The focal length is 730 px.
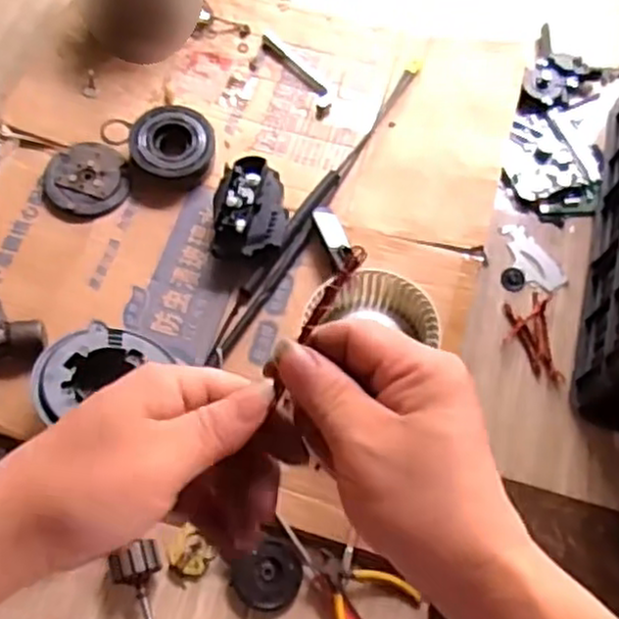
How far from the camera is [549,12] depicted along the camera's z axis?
108.9 centimetres

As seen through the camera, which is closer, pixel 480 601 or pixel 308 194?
pixel 480 601

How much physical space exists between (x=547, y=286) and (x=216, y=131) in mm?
464

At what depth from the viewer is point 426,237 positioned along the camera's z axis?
89.4 cm

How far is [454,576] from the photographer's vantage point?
0.277m

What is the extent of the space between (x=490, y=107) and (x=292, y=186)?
10.85 inches

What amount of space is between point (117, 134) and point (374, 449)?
0.778 meters

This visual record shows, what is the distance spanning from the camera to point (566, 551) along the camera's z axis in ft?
2.534

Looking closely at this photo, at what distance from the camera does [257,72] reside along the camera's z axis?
39.77 inches

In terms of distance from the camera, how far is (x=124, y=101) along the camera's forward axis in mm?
980

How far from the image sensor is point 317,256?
0.871 m

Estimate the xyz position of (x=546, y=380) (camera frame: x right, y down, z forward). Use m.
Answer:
(0.274, 0.083, 0.858)

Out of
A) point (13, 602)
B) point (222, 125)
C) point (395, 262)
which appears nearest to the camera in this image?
point (13, 602)

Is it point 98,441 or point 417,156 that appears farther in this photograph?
point 417,156

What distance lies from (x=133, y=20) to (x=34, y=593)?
0.755m

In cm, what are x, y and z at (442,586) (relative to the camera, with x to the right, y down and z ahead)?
(5.1, 10.7, 28.0)

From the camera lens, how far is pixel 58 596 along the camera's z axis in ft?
2.363

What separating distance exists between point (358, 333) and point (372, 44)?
0.816 m

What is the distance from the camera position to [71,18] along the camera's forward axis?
1.036 m

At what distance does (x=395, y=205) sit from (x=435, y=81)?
19.9 cm

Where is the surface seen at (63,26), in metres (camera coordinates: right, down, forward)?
(-0.345, -0.395, 1.024)

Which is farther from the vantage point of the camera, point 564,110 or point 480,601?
point 564,110

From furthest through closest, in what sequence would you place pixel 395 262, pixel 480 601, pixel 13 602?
pixel 395 262, pixel 13 602, pixel 480 601
